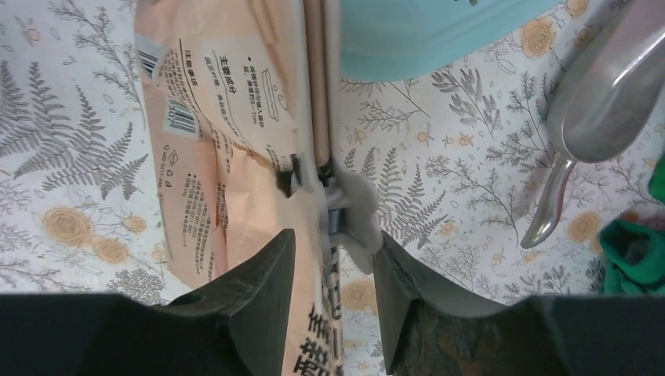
[INFO] the green garment located at x=634, y=243 forward offset from the fingertips along the tool axis: 109 millimetres
[INFO] the cloth located at x=444, y=132 distance along gripper axis: 158 millimetres
[INFO] gripper lateral delta to the cloth located at x=444, y=132: 100 millimetres to the right
[INFO] the green garment located at x=634, y=243 side-to-side offset from the fingertips: 324 millimetres to the right
